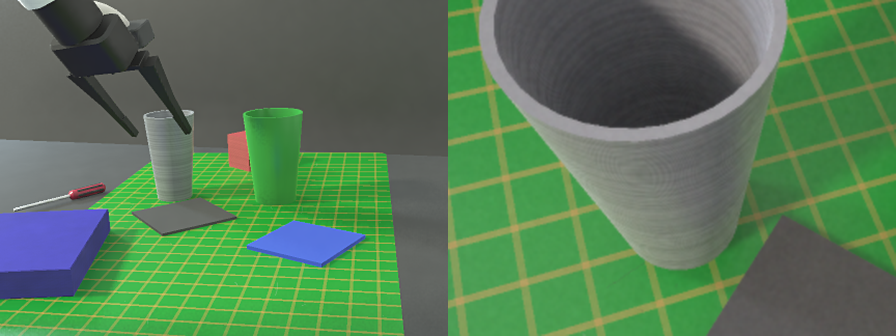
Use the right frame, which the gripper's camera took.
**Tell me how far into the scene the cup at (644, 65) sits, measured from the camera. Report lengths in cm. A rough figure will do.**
18 centimetres

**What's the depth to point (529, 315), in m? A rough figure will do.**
0.21 metres

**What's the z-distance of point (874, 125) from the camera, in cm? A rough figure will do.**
24 centimetres

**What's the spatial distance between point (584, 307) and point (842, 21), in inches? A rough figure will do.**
7 inches

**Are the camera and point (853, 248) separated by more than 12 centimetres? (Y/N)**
Y

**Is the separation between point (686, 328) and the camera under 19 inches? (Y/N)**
Y

